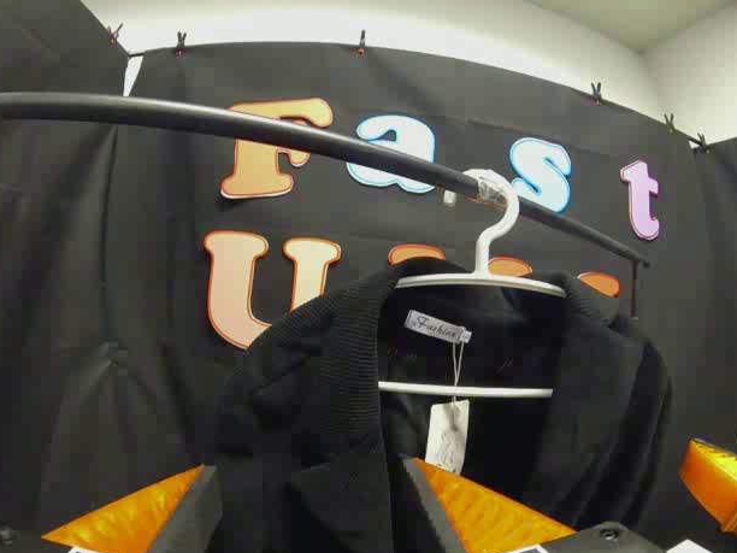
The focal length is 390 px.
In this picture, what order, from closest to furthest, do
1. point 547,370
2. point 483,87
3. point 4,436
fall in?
point 547,370
point 4,436
point 483,87

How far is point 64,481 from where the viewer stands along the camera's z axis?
58.7 cm

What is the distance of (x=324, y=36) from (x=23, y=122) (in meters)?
0.973

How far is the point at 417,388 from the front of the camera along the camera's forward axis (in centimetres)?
29.5

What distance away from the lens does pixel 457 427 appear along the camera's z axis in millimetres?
286

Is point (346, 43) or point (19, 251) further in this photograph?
point (346, 43)

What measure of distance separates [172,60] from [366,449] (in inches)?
56.53

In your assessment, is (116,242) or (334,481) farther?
(116,242)

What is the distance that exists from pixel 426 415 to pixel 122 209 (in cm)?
101.4

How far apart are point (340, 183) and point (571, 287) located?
0.808 m

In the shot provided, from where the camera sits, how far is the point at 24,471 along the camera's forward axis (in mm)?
483

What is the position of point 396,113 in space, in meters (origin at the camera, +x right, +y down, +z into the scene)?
(0.097, -0.533, 1.028)

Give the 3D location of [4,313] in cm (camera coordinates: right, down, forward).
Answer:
(-74.0, 7.7, 52.2)

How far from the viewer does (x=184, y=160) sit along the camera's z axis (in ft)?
3.212

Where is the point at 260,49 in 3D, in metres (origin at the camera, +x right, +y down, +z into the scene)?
(-0.319, -0.864, 1.040)

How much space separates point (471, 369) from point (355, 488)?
141mm

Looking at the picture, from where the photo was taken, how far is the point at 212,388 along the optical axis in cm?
91.3

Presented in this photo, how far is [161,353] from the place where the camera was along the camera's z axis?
0.930m

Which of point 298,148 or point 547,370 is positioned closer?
point 298,148

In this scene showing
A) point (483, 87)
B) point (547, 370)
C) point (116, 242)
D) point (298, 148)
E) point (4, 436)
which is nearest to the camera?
point (298, 148)

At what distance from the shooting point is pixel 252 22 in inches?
41.51

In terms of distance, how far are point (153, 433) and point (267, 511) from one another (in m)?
0.859

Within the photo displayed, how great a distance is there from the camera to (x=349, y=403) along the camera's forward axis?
265 millimetres
